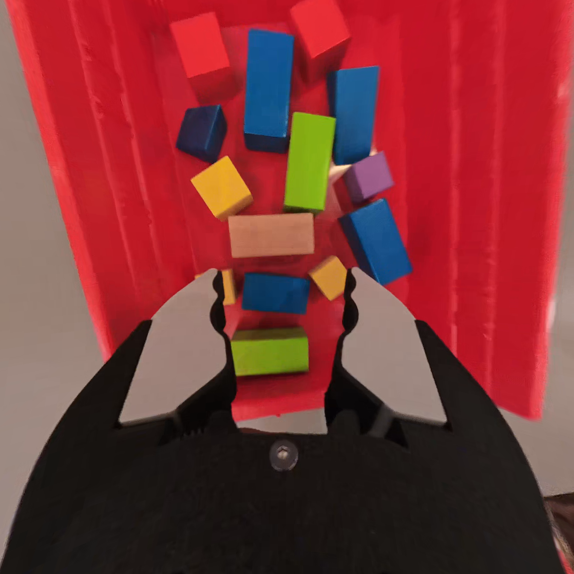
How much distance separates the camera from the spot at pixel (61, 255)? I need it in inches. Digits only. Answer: 7.7
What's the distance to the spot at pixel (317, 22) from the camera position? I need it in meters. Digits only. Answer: 0.153
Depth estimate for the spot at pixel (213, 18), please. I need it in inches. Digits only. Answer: 5.8
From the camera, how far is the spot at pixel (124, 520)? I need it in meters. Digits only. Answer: 0.041
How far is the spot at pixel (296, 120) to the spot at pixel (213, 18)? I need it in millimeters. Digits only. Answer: 75
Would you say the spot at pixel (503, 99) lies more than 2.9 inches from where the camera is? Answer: yes
